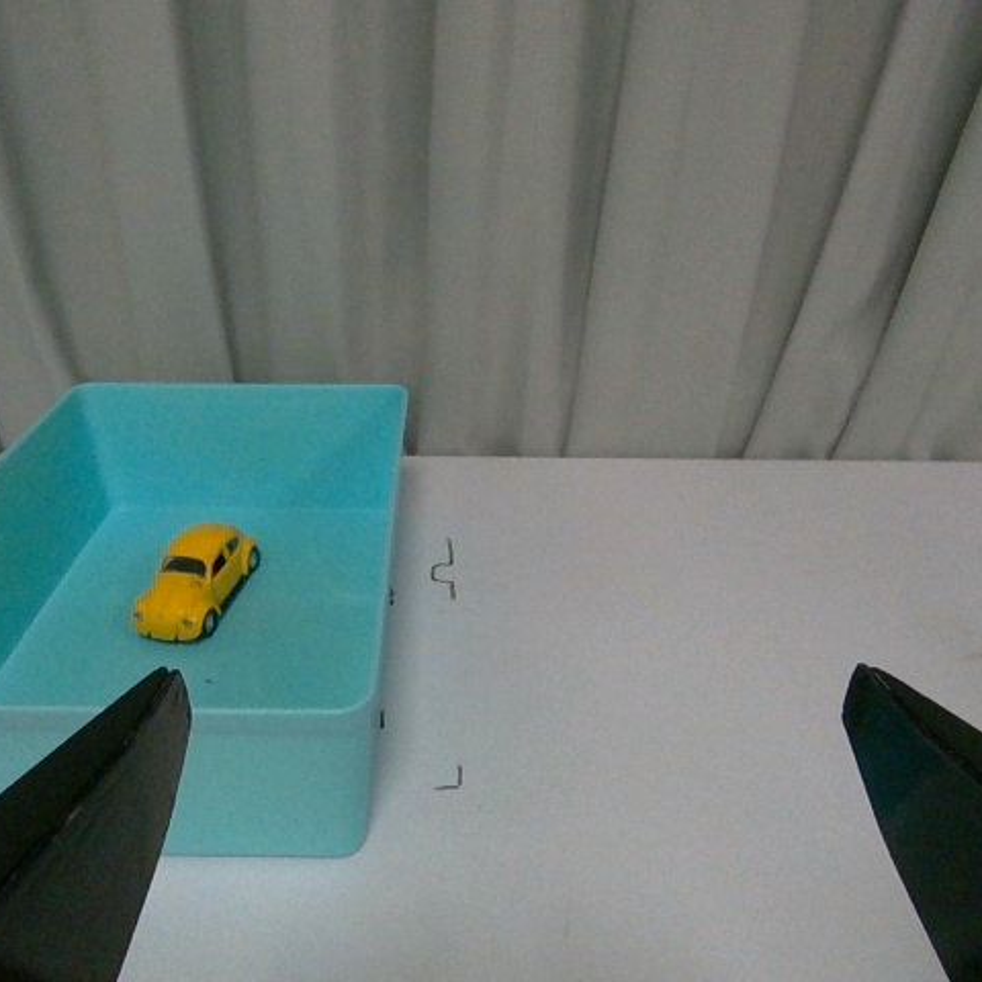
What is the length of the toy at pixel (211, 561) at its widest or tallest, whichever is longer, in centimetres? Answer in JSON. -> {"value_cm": 8.3}
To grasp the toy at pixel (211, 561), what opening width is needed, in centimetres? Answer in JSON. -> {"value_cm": 4.6}
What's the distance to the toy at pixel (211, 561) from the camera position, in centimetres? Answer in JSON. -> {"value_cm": 48.6}
